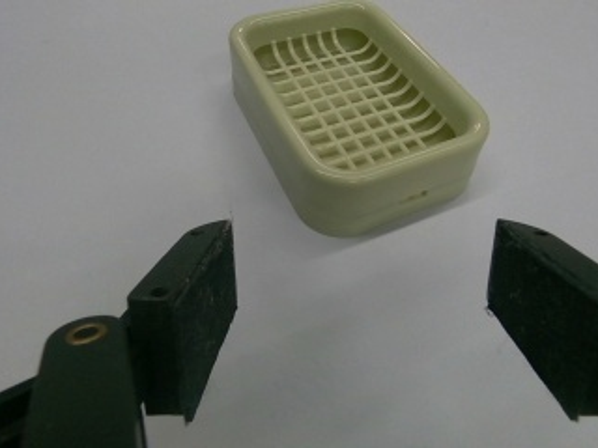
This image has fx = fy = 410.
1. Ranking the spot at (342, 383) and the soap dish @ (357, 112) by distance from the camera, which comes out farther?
soap dish @ (357, 112)
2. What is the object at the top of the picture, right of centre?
A soap dish
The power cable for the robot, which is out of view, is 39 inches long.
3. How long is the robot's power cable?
The robot's power cable is 39 inches long.
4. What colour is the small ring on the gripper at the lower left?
Brass or gold
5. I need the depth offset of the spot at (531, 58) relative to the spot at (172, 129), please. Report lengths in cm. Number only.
3.9
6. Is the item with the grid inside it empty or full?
Empty
